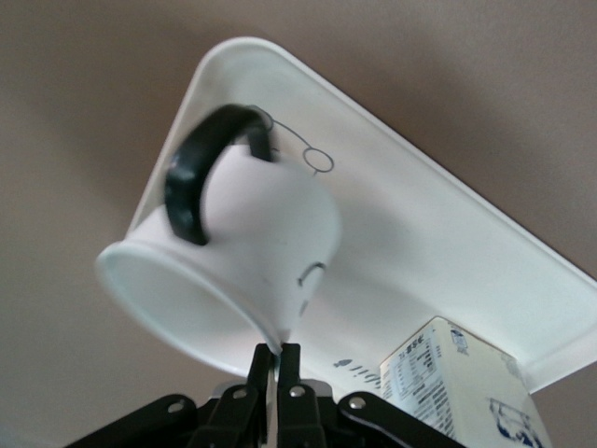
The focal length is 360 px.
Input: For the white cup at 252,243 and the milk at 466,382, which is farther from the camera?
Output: The milk, by depth.
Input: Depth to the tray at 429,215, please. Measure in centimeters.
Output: Looks like 22.0cm.
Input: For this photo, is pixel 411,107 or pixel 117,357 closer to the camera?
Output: Pixel 411,107 is nearer the lens.
